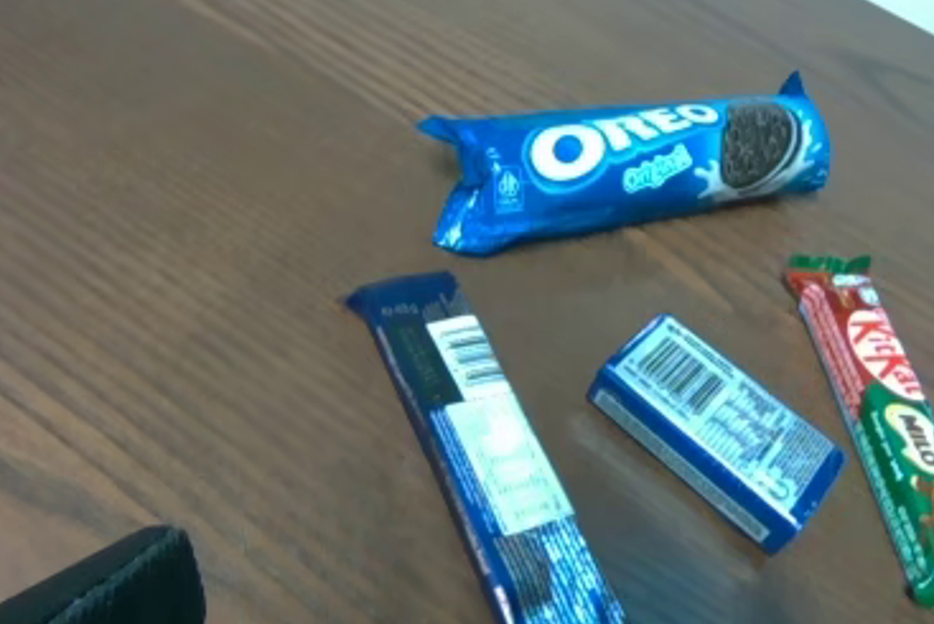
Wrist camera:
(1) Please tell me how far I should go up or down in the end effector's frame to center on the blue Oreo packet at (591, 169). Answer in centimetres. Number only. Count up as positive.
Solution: -2.2
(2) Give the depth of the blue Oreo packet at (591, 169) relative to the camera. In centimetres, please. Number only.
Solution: 30.0
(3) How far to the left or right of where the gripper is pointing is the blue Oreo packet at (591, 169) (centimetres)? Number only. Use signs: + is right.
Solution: 0.7
